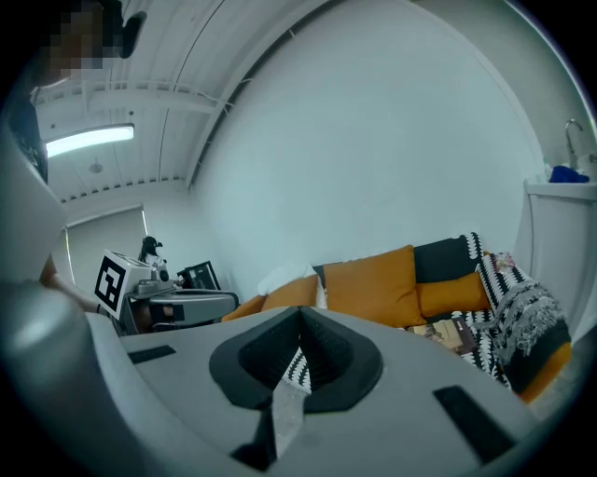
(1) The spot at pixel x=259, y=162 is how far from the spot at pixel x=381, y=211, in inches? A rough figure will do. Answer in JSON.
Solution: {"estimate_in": 43}
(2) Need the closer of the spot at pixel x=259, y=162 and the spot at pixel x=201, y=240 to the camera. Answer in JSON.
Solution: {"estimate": "spot at pixel x=259, y=162"}
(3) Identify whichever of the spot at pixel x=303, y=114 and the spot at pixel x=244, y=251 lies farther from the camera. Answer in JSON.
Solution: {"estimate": "spot at pixel x=244, y=251"}
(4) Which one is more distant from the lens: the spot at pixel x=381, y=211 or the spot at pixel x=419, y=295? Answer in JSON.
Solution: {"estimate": "spot at pixel x=381, y=211"}
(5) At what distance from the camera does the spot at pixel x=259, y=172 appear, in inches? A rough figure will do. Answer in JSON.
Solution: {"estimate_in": 48}
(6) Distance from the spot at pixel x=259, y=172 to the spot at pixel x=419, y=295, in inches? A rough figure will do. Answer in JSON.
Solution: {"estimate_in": 57}
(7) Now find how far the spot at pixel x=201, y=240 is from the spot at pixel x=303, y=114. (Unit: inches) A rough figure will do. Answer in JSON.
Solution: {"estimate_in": 104}
